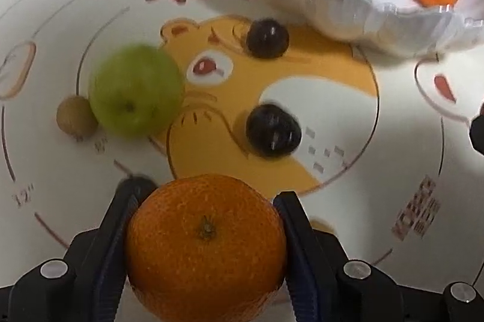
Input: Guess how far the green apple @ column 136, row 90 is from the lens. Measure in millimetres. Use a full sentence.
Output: The distance from the camera to the green apple @ column 136, row 90 is 169 millimetres.
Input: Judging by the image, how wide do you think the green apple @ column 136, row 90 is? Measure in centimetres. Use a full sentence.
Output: From the image, the width of the green apple @ column 136, row 90 is estimated at 4.6 centimetres.
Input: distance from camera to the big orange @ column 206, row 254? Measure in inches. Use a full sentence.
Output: The big orange @ column 206, row 254 sits 3.3 inches from the camera.
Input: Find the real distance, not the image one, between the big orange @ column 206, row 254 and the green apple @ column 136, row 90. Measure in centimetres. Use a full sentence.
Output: The actual distance between the big orange @ column 206, row 254 and the green apple @ column 136, row 90 is close to 10.1 centimetres.
